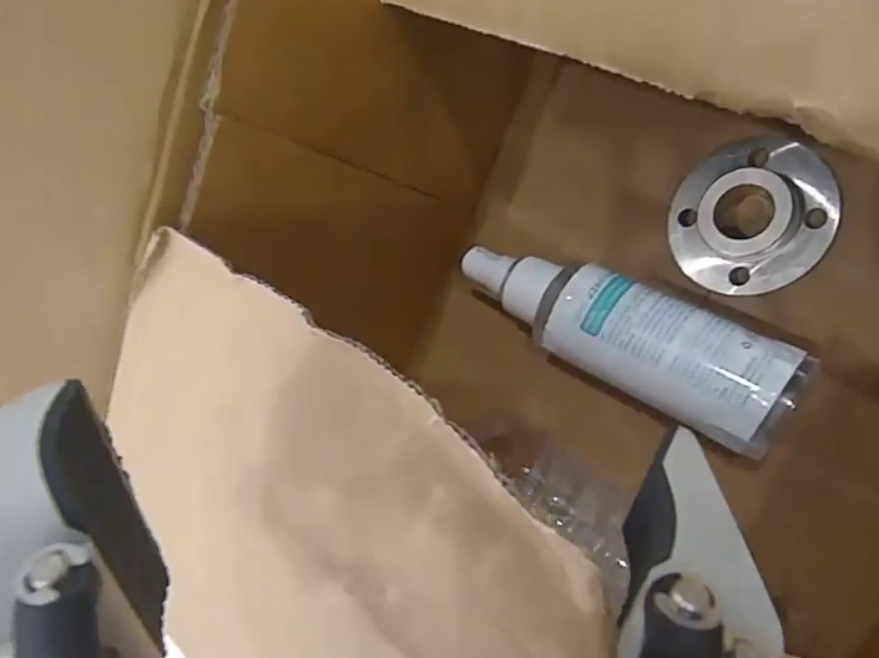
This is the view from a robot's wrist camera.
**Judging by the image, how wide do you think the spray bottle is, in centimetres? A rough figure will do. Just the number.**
4

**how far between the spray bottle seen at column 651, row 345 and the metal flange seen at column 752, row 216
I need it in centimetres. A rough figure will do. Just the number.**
6

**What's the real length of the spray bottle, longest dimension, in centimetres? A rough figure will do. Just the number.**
14

